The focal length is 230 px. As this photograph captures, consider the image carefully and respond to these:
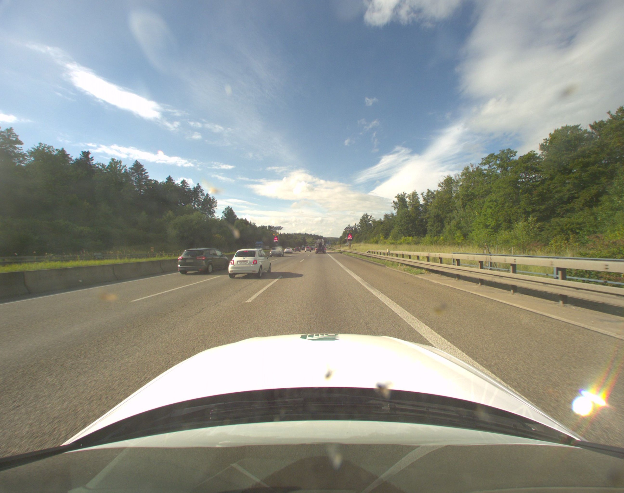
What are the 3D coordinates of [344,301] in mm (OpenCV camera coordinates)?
(778, 1570, 6535)

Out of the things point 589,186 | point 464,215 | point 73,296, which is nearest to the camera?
point 73,296

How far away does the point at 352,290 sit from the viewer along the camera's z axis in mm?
8315

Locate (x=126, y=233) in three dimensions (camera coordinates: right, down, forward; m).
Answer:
(-42.46, -2.46, 52.07)

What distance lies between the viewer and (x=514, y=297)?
635 centimetres

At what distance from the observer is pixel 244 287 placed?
31.5 feet

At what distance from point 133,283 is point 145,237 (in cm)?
5740

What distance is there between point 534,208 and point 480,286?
48.5 meters

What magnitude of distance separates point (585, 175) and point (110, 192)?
111 m

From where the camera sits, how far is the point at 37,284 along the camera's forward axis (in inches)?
339

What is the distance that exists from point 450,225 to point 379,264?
56981mm

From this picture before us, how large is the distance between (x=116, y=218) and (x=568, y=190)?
365 ft

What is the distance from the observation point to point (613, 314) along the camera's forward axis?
15.2ft

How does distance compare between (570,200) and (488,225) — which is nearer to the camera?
(570,200)

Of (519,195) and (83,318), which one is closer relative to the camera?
(83,318)

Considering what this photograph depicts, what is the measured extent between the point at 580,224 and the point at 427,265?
39.9m

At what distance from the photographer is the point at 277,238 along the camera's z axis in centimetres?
6251

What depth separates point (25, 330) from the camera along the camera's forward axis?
181 inches

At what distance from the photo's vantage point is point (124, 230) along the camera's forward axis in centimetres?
6058

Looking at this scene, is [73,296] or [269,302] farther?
[73,296]

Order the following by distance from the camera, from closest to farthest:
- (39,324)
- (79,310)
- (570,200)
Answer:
1. (39,324)
2. (79,310)
3. (570,200)

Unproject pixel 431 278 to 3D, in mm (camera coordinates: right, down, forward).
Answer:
(5166, 1465, 10468)

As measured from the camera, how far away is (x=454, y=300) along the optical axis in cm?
645
